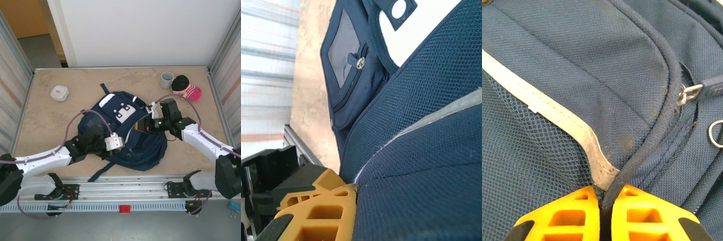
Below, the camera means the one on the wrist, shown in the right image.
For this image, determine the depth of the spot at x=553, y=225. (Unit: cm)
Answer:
6.4
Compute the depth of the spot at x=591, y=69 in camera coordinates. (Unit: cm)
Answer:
10.8
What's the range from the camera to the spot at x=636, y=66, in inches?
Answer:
4.0
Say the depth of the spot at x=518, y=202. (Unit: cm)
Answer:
9.9
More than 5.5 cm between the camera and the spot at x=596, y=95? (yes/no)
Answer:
yes
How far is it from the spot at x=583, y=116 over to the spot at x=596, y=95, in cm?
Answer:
1.2
